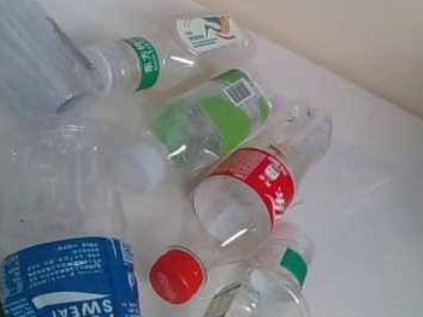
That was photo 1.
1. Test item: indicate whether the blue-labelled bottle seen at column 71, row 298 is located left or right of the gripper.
Left
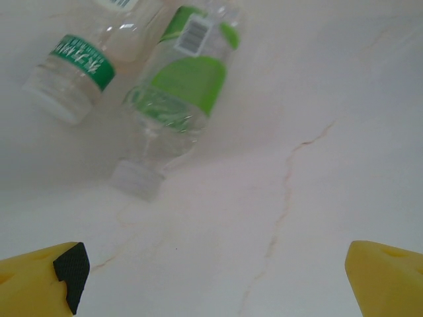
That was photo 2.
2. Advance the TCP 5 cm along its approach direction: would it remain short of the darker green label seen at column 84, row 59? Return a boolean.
True
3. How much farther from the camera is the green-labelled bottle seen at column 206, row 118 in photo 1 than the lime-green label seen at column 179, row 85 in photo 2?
16.7 cm
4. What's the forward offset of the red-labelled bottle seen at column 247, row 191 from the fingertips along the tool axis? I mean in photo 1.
About 20.4 cm
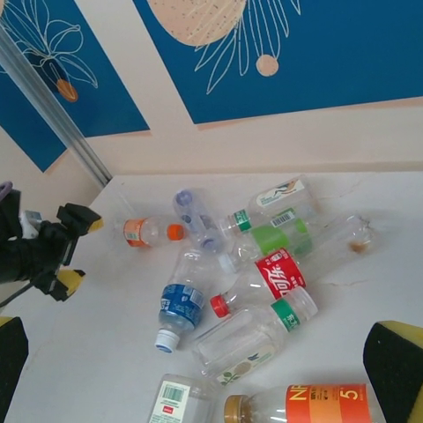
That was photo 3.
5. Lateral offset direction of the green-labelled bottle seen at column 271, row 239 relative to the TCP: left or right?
Right
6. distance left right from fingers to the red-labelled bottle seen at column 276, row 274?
Right by 10.8 cm
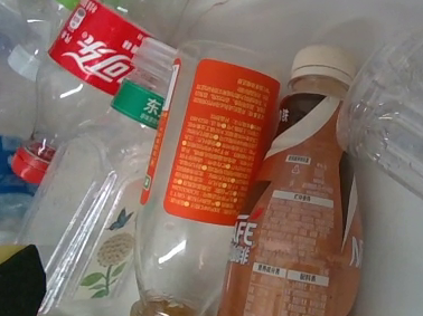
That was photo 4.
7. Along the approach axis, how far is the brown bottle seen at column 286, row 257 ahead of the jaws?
About 6.0 cm
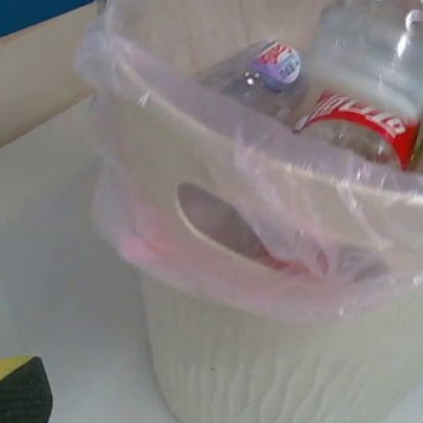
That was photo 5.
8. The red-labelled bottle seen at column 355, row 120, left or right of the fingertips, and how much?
Right by 3.6 cm
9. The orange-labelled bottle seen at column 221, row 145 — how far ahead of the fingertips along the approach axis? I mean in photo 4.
About 10.8 cm
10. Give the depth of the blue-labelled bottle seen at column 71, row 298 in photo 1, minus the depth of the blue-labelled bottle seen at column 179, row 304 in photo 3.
-27.4 cm
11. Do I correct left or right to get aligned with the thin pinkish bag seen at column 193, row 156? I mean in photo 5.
Left
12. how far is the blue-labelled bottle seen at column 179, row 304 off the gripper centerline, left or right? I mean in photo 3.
Left by 2.0 cm
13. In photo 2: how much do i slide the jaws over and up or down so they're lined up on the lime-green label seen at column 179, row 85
Left by 2.3 cm, then up by 4.1 cm
